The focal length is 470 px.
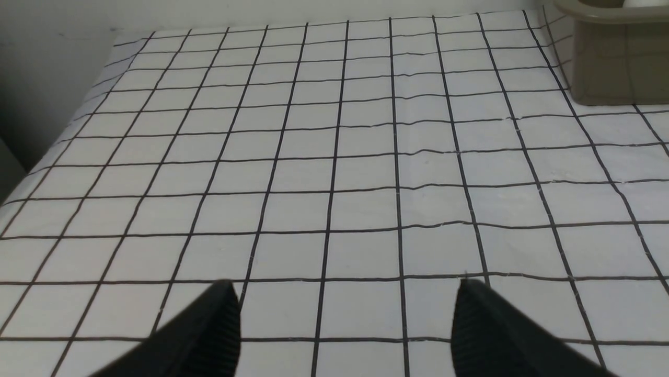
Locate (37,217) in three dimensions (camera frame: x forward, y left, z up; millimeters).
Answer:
(357, 225, -17)

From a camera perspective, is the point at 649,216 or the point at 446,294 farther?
the point at 649,216

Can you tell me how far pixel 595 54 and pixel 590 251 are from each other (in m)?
0.154

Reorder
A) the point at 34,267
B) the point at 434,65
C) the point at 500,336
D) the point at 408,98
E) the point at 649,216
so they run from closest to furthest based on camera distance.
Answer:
the point at 500,336
the point at 649,216
the point at 34,267
the point at 408,98
the point at 434,65

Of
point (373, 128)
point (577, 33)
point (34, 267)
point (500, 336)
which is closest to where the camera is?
point (500, 336)

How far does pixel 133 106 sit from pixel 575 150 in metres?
0.395

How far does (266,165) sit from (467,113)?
174 millimetres

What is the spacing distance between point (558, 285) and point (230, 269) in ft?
0.647

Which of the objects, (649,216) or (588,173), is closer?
(649,216)

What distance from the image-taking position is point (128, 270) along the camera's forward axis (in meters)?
0.310

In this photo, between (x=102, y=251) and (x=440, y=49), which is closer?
(x=102, y=251)

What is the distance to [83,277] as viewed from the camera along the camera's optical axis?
12.11 inches

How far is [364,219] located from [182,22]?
40.0cm

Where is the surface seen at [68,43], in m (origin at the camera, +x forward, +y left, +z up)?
(0.619, 0.350, 0.197)

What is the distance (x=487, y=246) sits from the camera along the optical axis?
293 millimetres

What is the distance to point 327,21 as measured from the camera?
1.820 ft

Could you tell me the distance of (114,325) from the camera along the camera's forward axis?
0.279 metres

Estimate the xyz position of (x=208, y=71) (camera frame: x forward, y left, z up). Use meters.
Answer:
(0.498, 0.135, 0.129)

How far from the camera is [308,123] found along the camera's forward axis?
412mm

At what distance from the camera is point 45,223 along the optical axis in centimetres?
35.0

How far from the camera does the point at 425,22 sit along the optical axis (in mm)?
527

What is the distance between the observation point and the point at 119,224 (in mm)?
342

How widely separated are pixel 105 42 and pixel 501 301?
64.7 centimetres
